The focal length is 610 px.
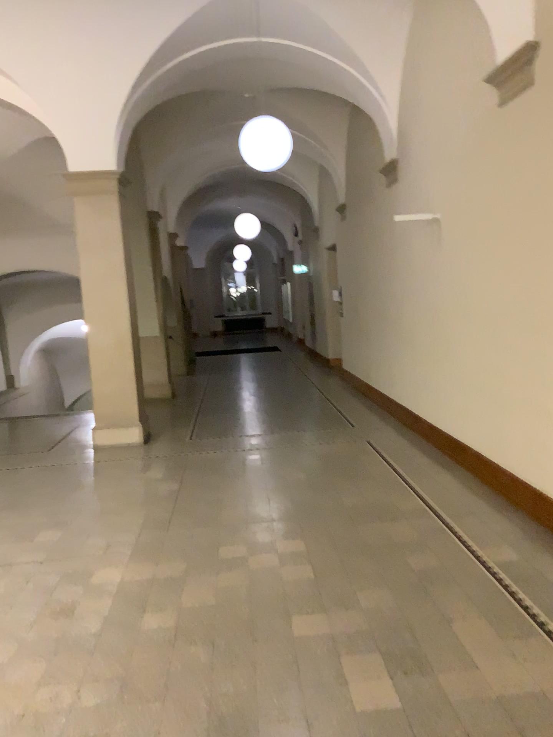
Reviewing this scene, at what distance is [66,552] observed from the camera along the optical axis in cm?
422

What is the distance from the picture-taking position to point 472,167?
484cm

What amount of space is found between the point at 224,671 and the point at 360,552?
1403 mm

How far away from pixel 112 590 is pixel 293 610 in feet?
3.69

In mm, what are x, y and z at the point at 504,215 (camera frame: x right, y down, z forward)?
(1692, -1069, 4516)

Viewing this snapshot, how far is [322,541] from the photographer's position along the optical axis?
4.18m

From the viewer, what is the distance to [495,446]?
491 centimetres

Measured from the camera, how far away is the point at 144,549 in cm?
420

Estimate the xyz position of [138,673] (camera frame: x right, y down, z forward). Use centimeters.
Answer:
(-64, 145, 283)

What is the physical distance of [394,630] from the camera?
3.06m

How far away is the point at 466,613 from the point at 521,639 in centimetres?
31

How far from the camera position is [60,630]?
3.23 metres

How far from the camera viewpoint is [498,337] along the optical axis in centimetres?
472

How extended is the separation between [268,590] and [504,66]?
371cm

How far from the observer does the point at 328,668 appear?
9.17 feet

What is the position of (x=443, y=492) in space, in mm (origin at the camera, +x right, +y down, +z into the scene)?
(1353, 1061, 4910)
